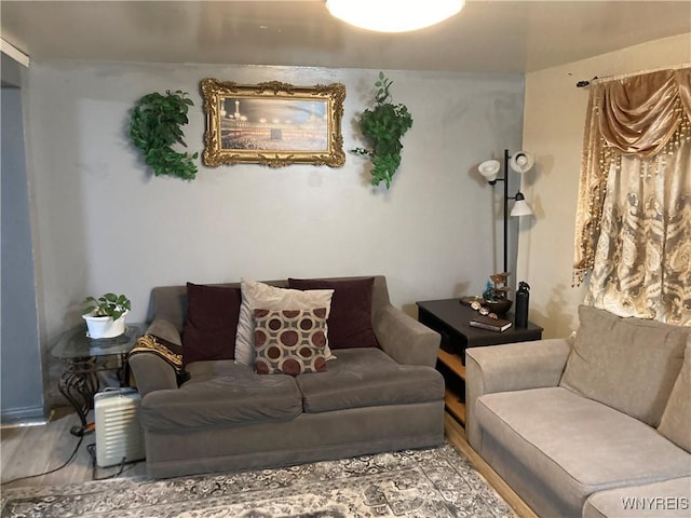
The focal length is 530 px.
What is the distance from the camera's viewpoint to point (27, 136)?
10.3ft

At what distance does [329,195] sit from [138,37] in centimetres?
149

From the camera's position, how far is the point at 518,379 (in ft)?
9.03

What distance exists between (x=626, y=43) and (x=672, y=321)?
1498 millimetres

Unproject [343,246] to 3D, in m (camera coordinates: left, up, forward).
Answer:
(0.01, 0.09, 3.70)

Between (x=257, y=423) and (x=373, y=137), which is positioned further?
(x=373, y=137)

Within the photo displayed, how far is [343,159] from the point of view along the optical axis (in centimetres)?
358

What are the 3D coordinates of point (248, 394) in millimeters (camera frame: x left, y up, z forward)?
(479, -671, 2625)

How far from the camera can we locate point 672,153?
8.82 feet

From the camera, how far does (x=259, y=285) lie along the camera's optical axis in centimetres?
320

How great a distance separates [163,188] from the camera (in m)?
3.39

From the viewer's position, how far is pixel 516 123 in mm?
3873

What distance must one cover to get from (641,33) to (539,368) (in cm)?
178

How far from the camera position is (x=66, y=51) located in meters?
2.98

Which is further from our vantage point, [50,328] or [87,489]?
[50,328]

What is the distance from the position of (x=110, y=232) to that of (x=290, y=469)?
1855 millimetres

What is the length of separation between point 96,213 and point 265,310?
1272mm

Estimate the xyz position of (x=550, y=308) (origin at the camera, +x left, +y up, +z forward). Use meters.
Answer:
(-1.42, -0.34, 3.67)

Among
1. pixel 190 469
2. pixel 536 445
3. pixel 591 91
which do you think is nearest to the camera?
pixel 536 445

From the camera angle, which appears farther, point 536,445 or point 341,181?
point 341,181

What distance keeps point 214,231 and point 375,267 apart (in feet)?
3.73

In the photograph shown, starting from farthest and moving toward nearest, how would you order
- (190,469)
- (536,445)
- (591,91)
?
(591,91), (190,469), (536,445)

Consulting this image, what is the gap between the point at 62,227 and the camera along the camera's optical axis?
3.29 m
